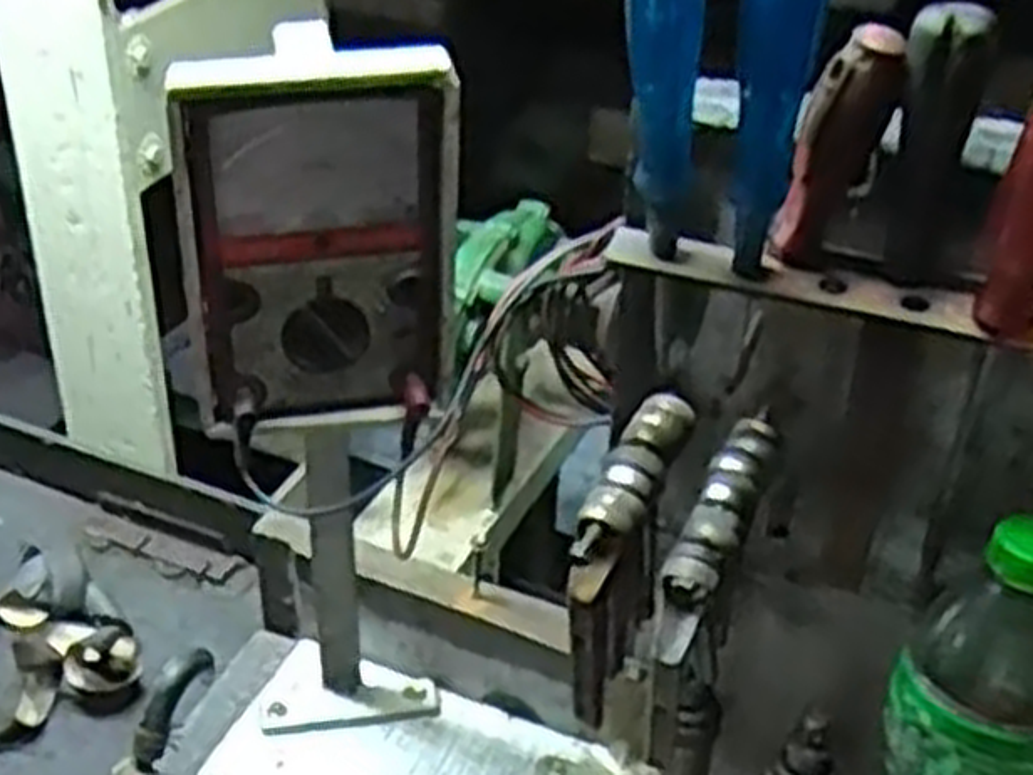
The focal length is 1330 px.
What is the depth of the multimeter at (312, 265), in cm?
59.2
